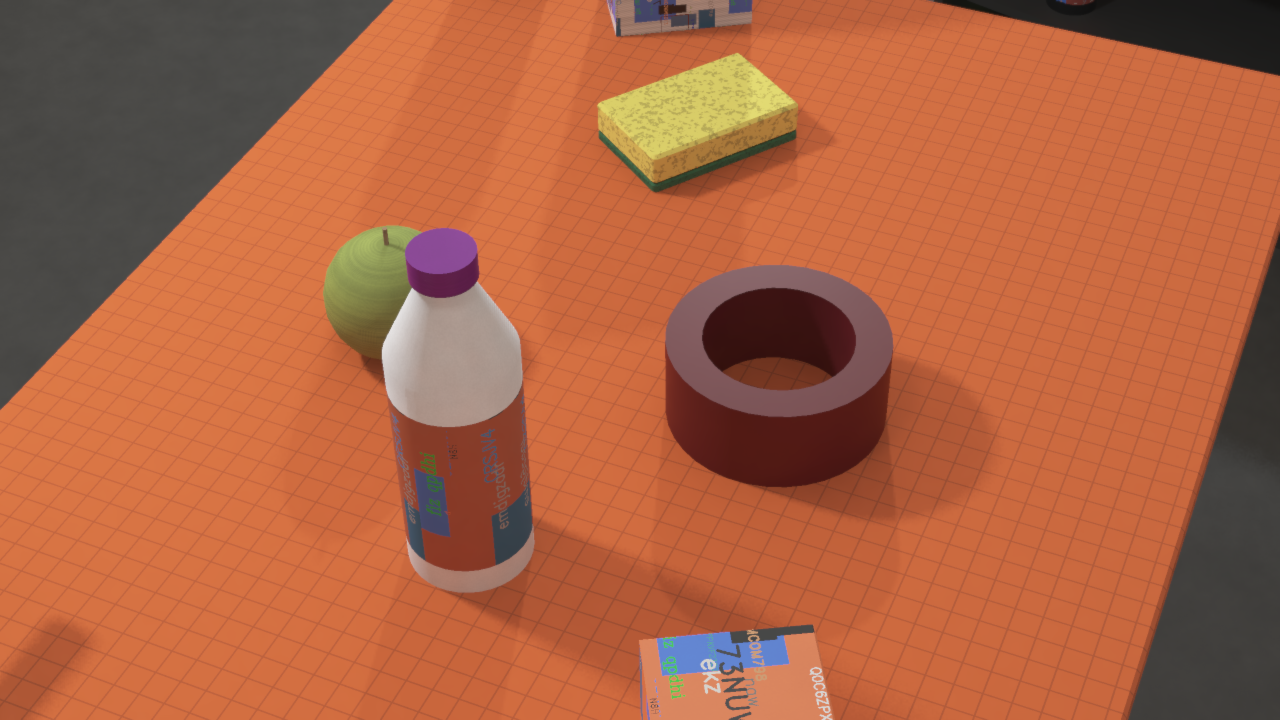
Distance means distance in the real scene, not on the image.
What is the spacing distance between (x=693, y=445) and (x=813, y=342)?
9.3cm

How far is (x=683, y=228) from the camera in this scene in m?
1.120

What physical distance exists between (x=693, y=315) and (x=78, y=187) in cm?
163.8

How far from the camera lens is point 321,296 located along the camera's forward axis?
3.543 feet

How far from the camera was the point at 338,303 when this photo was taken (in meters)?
1.005

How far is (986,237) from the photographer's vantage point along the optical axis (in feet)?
3.644

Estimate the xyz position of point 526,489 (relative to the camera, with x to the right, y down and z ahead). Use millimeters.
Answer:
(-52, 59, 907)

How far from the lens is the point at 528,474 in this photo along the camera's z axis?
0.908 meters

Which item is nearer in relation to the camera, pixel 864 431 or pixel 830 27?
pixel 864 431

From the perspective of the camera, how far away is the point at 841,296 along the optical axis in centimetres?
100.1

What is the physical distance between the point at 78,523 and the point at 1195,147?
2.189 feet

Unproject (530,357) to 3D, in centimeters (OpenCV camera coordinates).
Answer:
(-5.7, -0.1, 104.2)

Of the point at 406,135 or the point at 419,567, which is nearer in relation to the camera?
the point at 419,567

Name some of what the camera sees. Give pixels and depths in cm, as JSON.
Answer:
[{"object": "sponge", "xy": [697, 122], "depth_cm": 115.0}, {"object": "bottle", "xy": [458, 421], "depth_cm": 84.8}]

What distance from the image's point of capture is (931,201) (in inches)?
44.69

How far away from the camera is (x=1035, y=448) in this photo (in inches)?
38.89

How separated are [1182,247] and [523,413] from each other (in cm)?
42.6
